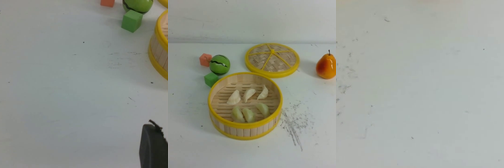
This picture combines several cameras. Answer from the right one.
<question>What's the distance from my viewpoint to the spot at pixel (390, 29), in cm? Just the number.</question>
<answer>45.4</answer>
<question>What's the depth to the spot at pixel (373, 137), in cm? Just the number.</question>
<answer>31.6</answer>
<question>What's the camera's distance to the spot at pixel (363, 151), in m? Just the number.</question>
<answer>0.306</answer>
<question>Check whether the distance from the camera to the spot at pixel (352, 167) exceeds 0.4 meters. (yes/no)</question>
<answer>No</answer>
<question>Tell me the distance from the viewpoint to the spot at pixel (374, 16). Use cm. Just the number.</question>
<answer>48.4</answer>
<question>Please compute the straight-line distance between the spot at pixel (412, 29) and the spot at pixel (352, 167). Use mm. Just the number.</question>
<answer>207</answer>
